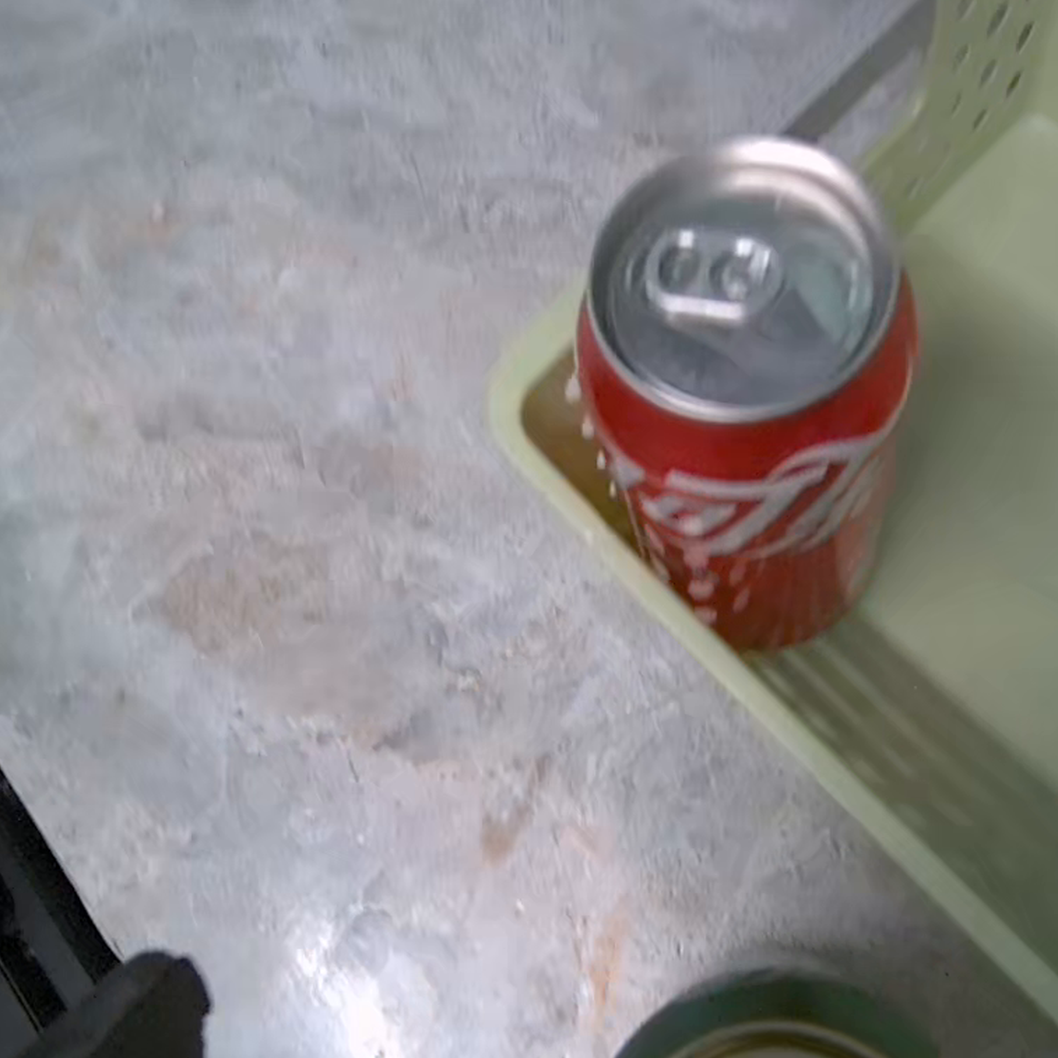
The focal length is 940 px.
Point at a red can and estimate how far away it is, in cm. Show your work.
Pixel: (751, 308)
Edge pixels: (576, 359), (896, 419)
Apparent span = √((896 − 576)² + (419 − 359)²) = 326 px
Actual span ≈ 6.2 cm
Distance = focal length × actual span / apparent span = 940 × 6.2 / 326 = 17.9 cm
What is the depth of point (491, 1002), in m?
0.246
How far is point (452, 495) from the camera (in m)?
0.299
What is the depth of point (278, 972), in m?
0.254
